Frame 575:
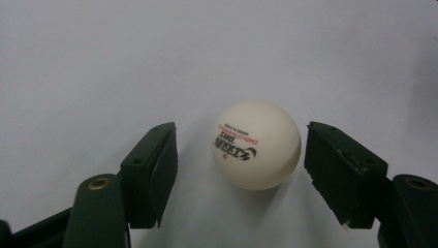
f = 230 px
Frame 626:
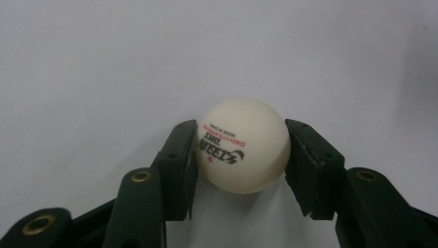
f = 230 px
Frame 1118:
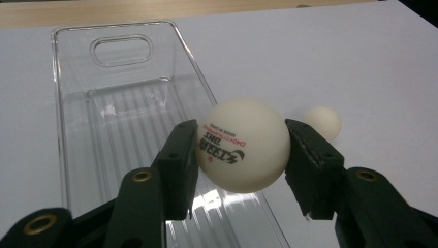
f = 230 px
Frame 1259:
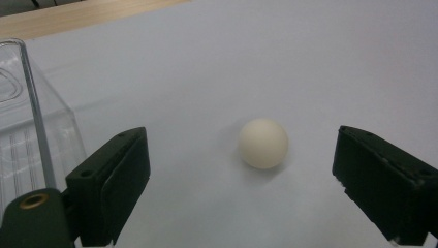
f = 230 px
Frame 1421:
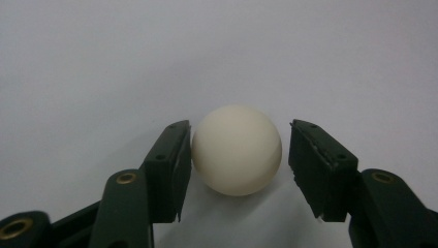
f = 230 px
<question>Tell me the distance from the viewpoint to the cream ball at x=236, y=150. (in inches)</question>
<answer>3 inches.</answer>
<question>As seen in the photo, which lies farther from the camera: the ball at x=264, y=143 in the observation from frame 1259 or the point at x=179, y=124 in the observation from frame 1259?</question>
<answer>The point at x=179, y=124 in the observation from frame 1259.</answer>
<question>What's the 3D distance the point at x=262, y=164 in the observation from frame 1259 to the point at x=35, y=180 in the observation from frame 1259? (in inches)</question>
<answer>7 inches.</answer>
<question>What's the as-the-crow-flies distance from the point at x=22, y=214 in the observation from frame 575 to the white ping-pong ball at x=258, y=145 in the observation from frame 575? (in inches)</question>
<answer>4 inches.</answer>
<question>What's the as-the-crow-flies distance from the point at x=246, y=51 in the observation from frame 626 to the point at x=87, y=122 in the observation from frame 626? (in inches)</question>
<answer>4 inches.</answer>
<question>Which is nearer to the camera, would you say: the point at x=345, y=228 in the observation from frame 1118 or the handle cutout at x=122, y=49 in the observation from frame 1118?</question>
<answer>The point at x=345, y=228 in the observation from frame 1118.</answer>
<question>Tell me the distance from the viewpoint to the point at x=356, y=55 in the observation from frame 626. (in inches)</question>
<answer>7 inches.</answer>
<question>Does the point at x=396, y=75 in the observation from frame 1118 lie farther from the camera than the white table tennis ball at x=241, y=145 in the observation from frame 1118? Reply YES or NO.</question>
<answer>YES.</answer>
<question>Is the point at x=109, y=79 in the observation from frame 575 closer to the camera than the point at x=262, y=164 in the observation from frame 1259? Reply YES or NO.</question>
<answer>YES.</answer>
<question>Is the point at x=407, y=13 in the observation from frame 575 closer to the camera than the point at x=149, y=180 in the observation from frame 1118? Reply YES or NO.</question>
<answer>NO.</answer>
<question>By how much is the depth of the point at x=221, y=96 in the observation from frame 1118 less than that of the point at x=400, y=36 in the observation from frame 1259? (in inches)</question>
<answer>2 inches.</answer>
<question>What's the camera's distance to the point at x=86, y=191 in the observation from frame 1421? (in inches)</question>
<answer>4 inches.</answer>
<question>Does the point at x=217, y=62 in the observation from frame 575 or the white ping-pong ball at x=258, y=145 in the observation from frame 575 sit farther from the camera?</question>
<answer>The point at x=217, y=62 in the observation from frame 575.</answer>
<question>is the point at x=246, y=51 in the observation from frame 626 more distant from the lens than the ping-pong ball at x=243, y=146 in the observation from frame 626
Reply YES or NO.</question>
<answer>YES.</answer>
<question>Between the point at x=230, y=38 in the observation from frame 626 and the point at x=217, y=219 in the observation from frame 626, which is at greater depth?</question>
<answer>The point at x=230, y=38 in the observation from frame 626.</answer>
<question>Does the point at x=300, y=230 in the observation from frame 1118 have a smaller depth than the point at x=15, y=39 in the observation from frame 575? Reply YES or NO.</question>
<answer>NO.</answer>
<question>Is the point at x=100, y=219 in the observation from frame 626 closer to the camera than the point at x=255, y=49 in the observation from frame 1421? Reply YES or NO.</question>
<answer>YES.</answer>
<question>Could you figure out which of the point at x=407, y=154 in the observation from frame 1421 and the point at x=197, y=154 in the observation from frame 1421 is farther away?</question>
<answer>The point at x=407, y=154 in the observation from frame 1421.</answer>
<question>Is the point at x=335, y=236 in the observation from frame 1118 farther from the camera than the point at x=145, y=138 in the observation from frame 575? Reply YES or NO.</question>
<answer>YES.</answer>
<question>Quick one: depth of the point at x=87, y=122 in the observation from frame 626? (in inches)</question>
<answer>5 inches.</answer>
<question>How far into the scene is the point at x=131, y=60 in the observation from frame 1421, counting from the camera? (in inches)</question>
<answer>6 inches.</answer>
